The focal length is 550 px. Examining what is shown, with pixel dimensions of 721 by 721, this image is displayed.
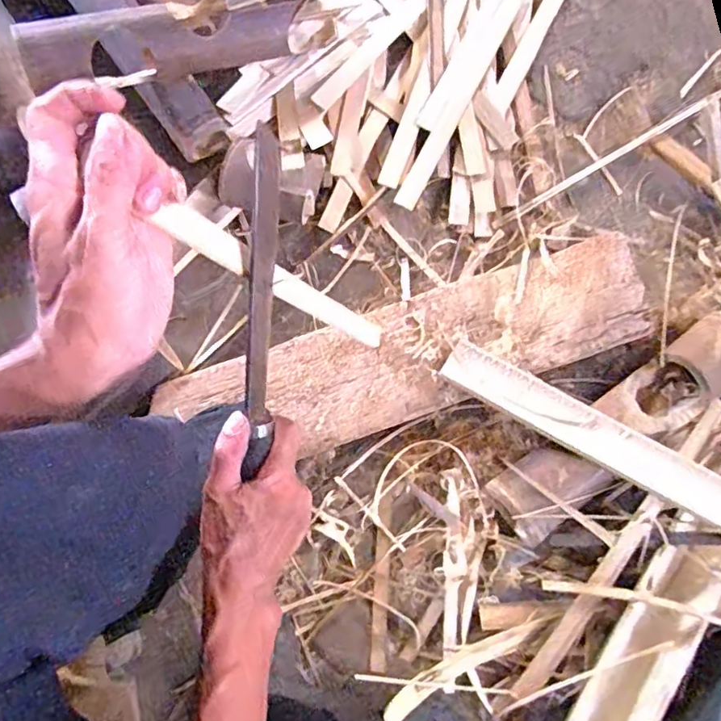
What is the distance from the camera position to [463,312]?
566 millimetres

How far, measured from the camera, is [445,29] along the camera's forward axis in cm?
65.3

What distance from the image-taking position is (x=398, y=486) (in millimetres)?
577

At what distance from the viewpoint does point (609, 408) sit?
54.3 centimetres

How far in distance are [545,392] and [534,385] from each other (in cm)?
1.2

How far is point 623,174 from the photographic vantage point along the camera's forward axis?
0.63m

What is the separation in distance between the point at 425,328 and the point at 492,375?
8.3 centimetres

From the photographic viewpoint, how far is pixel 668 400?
22.60 inches

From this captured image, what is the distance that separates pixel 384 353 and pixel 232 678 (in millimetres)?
315

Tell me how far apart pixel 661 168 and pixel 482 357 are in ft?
1.05

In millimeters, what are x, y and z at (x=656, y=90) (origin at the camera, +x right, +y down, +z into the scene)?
(356, -325, 650)

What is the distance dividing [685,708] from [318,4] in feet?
2.75

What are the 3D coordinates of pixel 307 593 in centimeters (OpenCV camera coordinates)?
(-5.5, 23.9, 57.1)

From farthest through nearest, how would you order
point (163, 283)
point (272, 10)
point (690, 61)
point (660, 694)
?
1. point (690, 61)
2. point (272, 10)
3. point (660, 694)
4. point (163, 283)

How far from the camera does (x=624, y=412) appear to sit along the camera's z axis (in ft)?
1.75

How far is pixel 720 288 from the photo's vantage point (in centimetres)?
59.5

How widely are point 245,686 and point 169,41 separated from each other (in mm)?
597

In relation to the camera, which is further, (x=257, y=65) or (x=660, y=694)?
(x=257, y=65)

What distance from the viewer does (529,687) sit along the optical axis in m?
0.53

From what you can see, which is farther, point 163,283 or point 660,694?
point 660,694

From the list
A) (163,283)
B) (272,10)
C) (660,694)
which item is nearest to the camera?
(163,283)

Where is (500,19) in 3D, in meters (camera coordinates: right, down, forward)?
(0.171, -0.418, 0.659)

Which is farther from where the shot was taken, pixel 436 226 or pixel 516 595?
pixel 436 226
